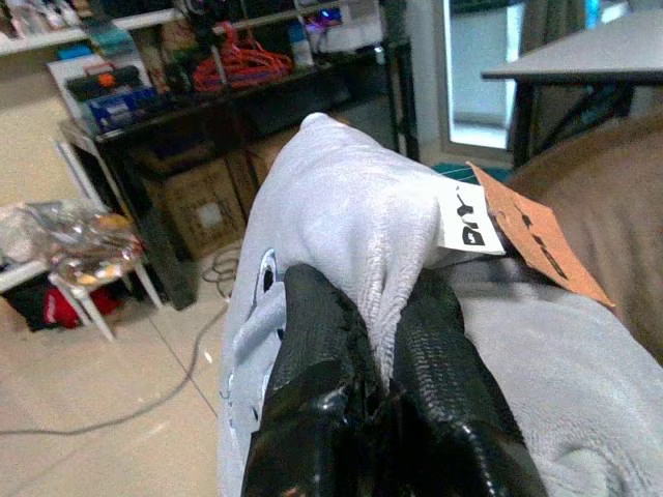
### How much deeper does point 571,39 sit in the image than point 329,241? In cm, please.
Roughly 90.2 centimetres farther from the camera.

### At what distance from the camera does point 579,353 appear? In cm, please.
It's 9.3 centimetres away.

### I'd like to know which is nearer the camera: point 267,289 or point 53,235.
It looks like point 267,289 is nearer.

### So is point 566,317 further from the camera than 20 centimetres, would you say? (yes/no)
No.

